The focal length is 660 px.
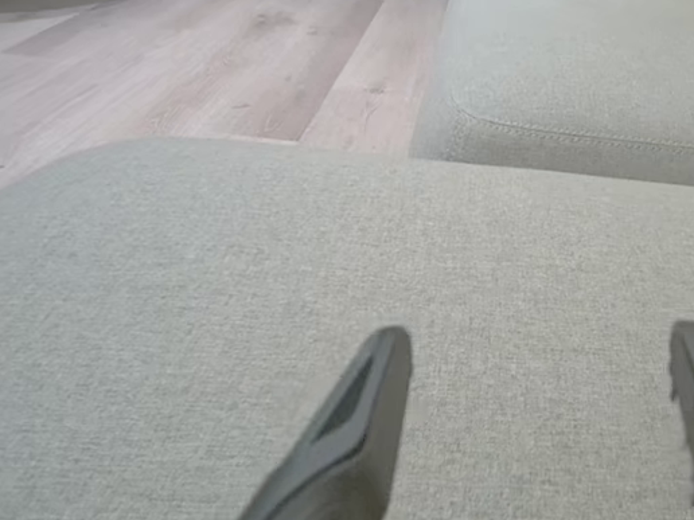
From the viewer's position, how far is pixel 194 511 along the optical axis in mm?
217

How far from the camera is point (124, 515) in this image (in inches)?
8.63

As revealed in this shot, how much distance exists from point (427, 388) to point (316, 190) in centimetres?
18.3

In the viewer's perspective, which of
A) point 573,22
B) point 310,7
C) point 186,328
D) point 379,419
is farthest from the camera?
point 310,7

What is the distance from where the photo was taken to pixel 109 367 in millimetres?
277

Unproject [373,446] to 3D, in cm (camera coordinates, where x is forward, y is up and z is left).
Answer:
(8.6, -2.4, -0.3)

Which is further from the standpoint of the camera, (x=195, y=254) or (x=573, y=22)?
(x=573, y=22)

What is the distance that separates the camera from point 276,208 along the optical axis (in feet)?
1.243

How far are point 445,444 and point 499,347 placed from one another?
55mm

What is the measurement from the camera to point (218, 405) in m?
0.253

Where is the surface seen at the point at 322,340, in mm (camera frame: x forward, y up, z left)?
(277, -33, 9)

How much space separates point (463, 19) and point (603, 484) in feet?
2.541

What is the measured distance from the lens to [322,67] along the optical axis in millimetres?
1732

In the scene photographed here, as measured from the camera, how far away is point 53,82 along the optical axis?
62.14 inches

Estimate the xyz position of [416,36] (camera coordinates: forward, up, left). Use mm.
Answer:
(2011, 669, -208)

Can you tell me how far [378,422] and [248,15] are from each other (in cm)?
214.1

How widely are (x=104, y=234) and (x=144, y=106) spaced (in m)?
1.183

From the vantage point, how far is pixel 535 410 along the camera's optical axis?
0.235m

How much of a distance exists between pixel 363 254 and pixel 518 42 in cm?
50.0

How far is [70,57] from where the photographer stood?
170.9 centimetres

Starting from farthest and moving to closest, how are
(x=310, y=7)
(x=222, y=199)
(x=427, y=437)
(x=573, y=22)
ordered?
(x=310, y=7), (x=573, y=22), (x=222, y=199), (x=427, y=437)

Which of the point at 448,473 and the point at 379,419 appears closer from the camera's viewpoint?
the point at 379,419
